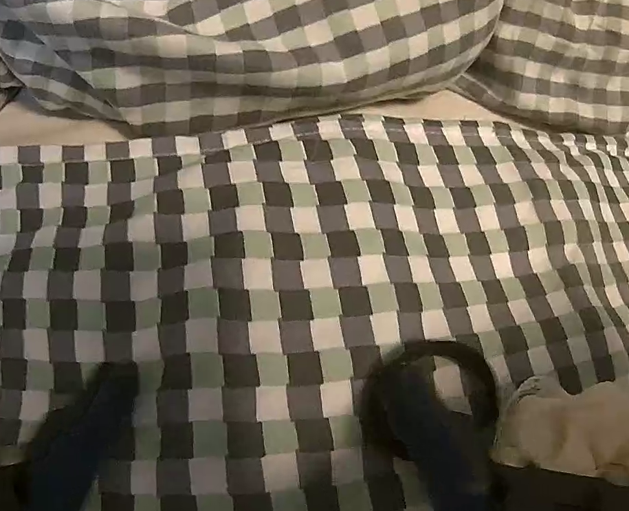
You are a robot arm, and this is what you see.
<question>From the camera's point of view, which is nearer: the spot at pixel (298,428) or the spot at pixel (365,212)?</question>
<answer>spot at pixel (298,428)</answer>
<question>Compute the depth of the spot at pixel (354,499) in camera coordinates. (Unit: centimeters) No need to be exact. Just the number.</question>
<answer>10</answer>
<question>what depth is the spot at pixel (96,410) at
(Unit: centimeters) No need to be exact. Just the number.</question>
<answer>9</answer>
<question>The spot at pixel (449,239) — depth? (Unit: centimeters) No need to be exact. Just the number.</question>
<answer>15</answer>
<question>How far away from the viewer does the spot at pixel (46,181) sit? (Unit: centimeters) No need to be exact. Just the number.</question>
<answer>14</answer>
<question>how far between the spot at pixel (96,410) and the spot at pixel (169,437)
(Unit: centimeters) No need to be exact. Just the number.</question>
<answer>2</answer>
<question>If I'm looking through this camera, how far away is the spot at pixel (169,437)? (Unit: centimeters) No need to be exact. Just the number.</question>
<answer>10</answer>
